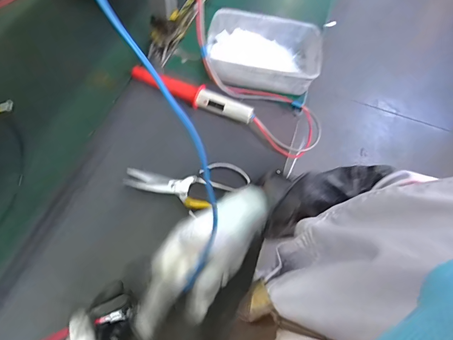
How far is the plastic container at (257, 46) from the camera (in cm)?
64.9
